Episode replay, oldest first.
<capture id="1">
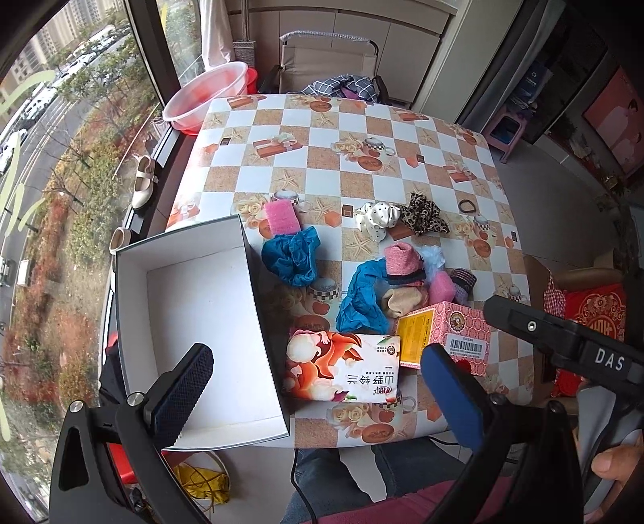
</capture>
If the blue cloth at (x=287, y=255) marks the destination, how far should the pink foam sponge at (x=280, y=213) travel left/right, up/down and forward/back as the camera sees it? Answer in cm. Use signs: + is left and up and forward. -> [-1.6, -7.2, -3.9]
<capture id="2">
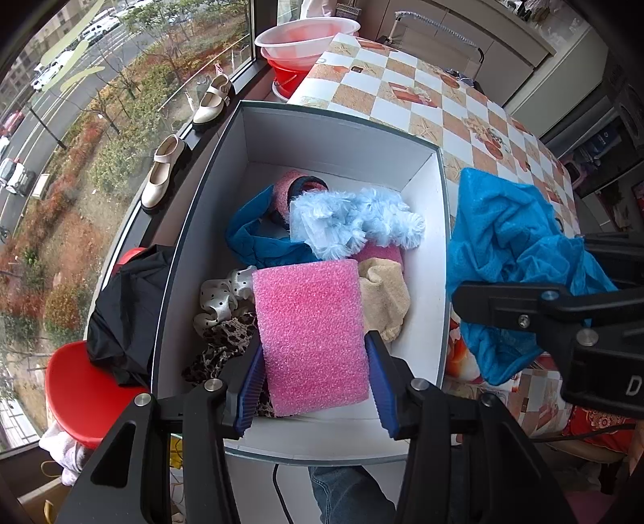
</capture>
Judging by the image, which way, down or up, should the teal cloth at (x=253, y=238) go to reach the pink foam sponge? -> down
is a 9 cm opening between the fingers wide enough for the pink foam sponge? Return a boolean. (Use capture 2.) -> True
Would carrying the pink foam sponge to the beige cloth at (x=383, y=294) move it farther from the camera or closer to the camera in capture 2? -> farther
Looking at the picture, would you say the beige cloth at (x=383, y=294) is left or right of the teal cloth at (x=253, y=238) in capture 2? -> right
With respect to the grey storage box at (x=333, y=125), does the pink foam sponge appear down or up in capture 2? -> down
